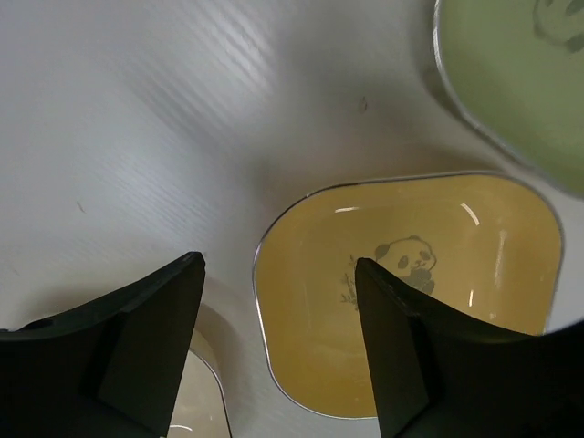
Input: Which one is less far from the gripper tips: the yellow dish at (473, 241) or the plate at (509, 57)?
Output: The yellow dish
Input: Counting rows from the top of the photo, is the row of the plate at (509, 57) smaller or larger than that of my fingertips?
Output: Smaller
